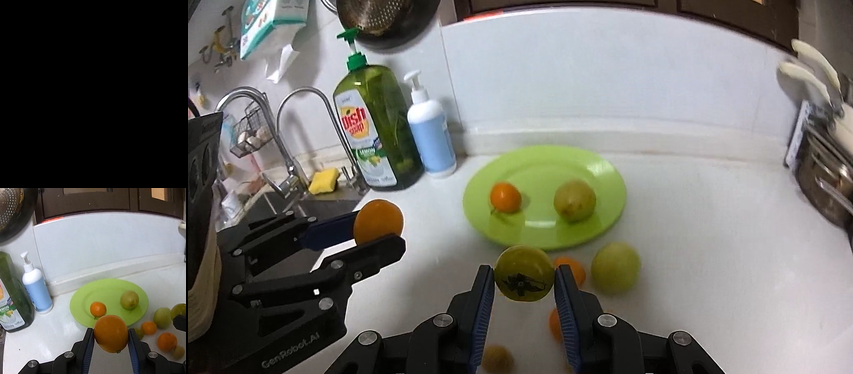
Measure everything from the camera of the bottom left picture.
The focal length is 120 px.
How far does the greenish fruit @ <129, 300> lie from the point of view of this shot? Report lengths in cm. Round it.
~29 cm
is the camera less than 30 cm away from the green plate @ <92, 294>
No
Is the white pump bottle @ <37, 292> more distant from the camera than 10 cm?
Yes
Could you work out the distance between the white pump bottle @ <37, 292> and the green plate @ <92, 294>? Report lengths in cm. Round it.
~17 cm
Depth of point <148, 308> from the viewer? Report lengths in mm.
~313 mm
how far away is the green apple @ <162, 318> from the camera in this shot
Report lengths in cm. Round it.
~24 cm
